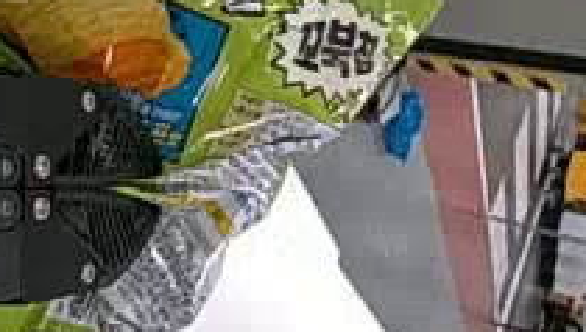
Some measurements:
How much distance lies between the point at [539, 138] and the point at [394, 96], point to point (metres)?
5.34 m
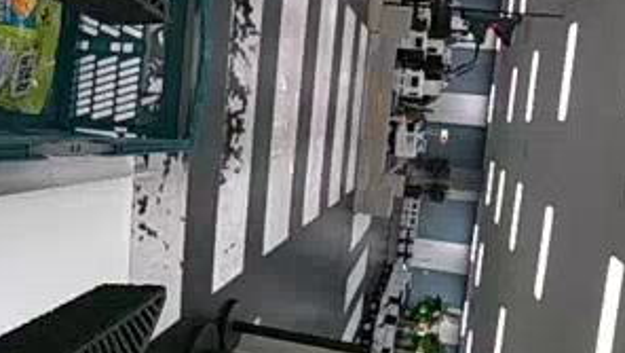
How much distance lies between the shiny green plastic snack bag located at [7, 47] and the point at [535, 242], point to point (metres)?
7.12 m
